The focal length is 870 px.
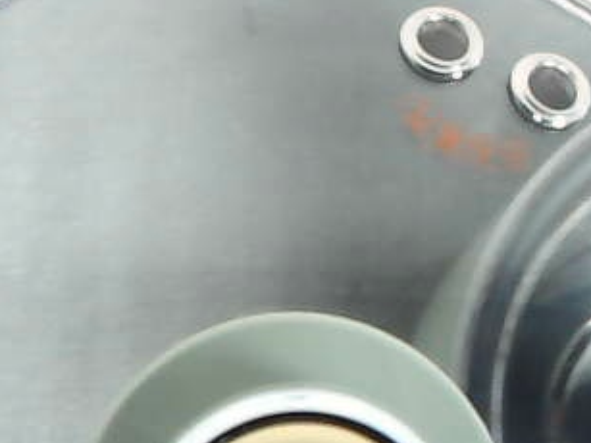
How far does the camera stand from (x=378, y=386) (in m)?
0.109

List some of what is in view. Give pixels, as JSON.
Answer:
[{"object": "glass lid", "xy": [156, 187]}]

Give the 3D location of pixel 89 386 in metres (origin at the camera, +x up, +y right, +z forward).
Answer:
(-0.077, -0.097, 0.408)

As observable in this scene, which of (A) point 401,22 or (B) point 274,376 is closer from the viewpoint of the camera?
(B) point 274,376

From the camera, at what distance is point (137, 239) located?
429mm

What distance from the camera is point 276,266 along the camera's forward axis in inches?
16.59

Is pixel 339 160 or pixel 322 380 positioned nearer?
pixel 322 380

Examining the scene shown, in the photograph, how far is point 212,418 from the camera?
0.096 meters

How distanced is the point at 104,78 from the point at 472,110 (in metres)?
0.187

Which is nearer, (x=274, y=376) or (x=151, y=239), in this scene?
(x=274, y=376)

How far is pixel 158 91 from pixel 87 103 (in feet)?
0.119

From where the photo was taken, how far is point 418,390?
0.112 m

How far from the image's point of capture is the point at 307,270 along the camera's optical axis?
16.54 inches

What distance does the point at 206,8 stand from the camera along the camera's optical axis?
0.468 m

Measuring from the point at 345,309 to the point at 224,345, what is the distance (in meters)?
0.303

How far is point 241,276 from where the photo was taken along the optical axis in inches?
16.56

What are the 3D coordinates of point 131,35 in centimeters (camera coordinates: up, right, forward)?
(9.5, -8.4, 46.5)

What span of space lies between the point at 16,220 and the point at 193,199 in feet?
0.286
